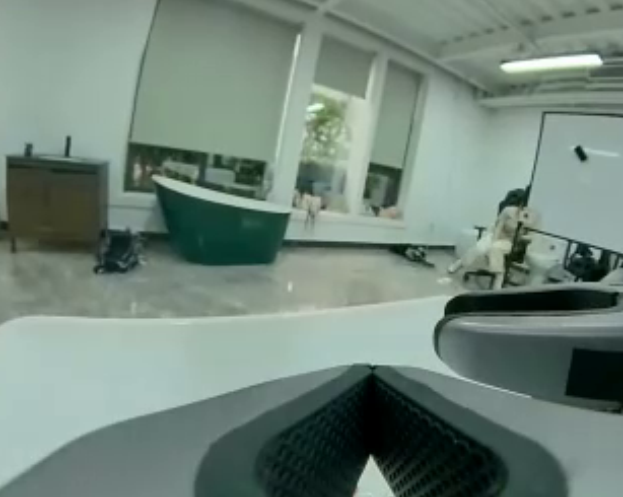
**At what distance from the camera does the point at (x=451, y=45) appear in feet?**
10.1 feet, roughly.

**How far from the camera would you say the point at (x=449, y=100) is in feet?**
Somewhere near 12.5 feet.

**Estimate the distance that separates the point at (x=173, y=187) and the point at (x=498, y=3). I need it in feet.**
It comes to 11.1 feet.

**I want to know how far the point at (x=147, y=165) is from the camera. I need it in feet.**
Roughly 9.6 feet from the viewpoint.

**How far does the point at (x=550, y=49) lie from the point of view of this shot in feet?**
Close to 7.8 feet.

